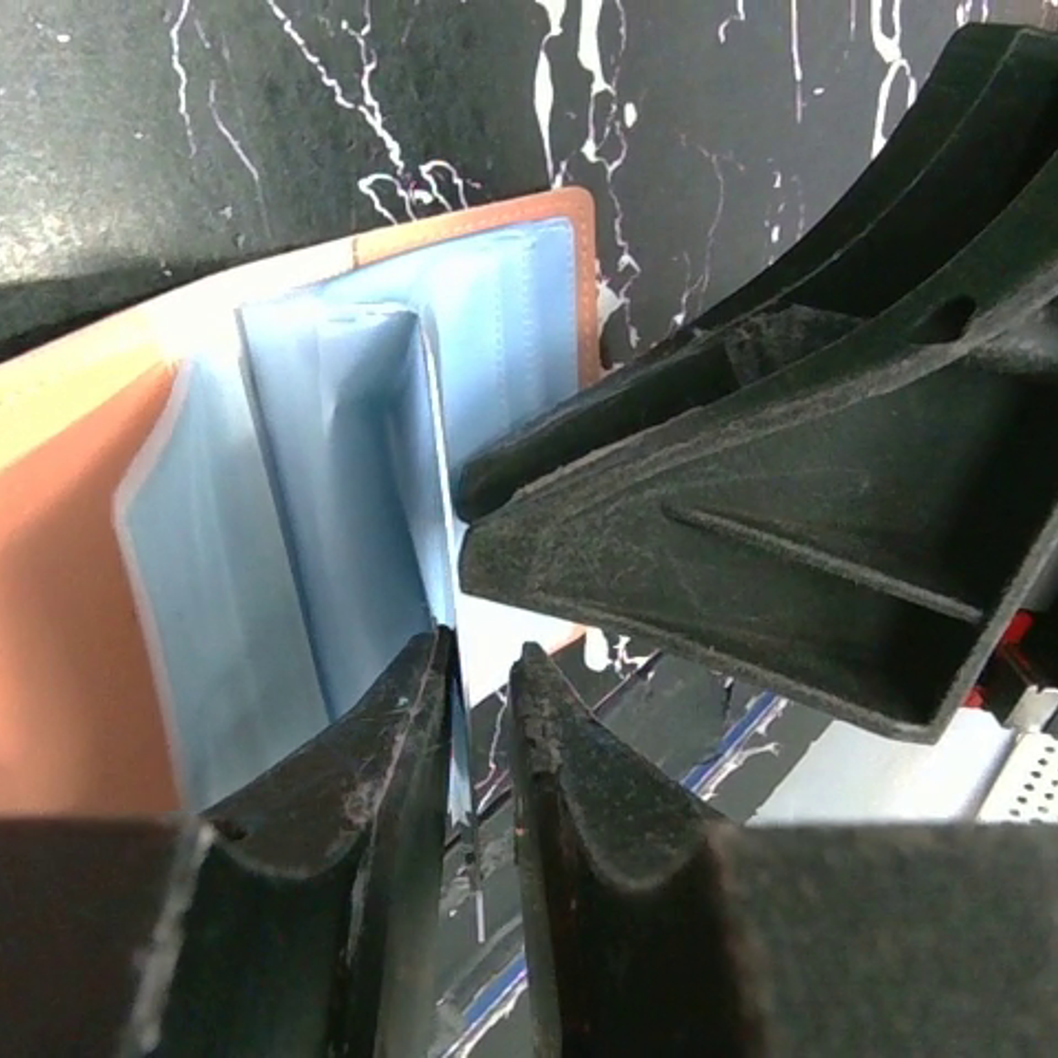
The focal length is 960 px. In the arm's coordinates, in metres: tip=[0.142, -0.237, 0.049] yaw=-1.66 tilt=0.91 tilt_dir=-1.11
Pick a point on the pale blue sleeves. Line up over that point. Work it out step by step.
Pale blue sleeves: at (325, 488)
Spot straight below the gripper: (396, 611)
Error right in the image ≈ -0.010 m
Error up in the image ≈ 0.024 m
Image right, in the arm's axes = (cos(yaw), sin(yaw)) = (cos(-1.66), sin(-1.66)) = (-0.089, -0.996)
Image up, in the arm's axes = (-sin(yaw), cos(yaw)) = (0.996, -0.089)
Move = error right * image right + error up * image up = -0.010 * (-0.089, -0.996) + 0.024 * (0.996, -0.089) = (0.025, 0.008) m
Goal = tip + move = (0.142, -0.237) + (0.025, 0.008) = (0.167, -0.229) m
Distance to move = sqrt(0.025^2 + 0.008^2) = 0.026 m
Lined up before the move (within 0.02 m)? 0.026 >= 0.02, so no
